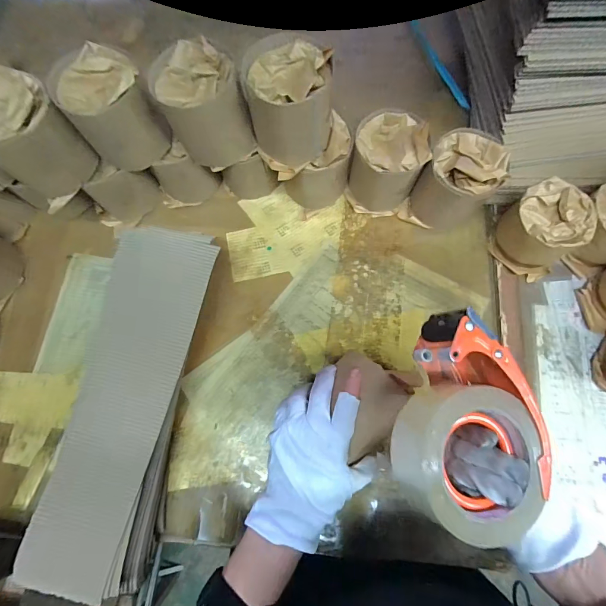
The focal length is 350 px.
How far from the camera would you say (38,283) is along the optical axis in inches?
20.56

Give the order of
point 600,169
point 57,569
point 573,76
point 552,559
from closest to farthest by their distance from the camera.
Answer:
1. point 552,559
2. point 57,569
3. point 573,76
4. point 600,169

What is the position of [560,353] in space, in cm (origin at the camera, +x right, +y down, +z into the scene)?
(35.2, 6.9, 48.3)

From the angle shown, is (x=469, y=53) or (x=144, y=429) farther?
(x=469, y=53)

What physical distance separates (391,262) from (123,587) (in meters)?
0.501

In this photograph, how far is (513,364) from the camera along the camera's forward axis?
0.916 ft

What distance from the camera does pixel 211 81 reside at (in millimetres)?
390

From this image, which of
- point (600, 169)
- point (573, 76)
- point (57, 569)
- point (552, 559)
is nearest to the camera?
point (552, 559)

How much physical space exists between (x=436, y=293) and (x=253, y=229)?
0.935 ft

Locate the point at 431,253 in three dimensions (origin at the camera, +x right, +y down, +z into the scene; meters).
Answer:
(0.188, -0.072, 0.518)

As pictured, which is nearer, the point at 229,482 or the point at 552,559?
the point at 552,559

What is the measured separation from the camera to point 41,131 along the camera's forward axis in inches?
14.94

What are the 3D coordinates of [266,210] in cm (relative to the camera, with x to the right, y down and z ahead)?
(-5.6, -14.2, 54.2)

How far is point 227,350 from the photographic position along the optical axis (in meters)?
0.485

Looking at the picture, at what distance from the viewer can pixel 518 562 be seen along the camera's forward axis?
286mm

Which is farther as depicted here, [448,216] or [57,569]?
[448,216]

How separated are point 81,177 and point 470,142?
0.505 m

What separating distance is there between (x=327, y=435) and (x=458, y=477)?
0.386 ft

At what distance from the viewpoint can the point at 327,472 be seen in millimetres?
333

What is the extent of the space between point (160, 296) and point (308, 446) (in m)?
0.257

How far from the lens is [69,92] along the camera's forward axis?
39.4 cm

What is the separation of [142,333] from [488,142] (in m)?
0.507

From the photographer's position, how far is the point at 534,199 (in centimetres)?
45.0
